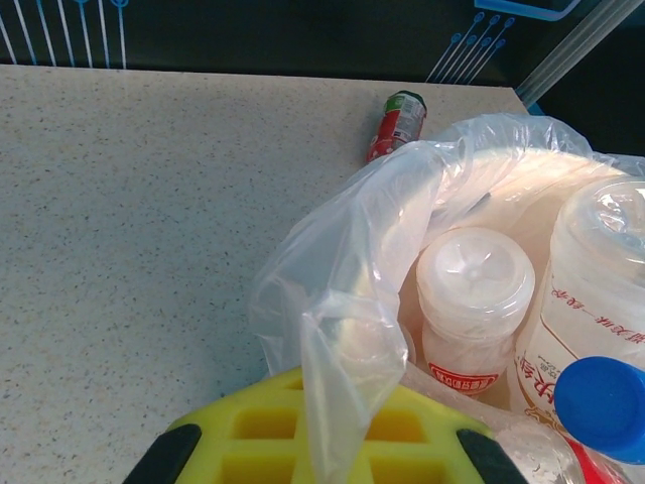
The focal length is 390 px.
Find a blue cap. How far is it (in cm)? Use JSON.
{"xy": [605, 403], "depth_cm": 12.4}
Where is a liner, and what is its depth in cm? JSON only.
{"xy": [348, 333], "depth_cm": 6.9}
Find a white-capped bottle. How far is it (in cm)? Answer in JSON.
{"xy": [474, 292], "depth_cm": 14.1}
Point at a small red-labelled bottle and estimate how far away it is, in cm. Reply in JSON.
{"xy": [396, 122], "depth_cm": 52.3}
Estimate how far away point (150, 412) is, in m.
0.33
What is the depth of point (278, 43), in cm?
53.4
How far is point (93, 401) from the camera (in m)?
0.32
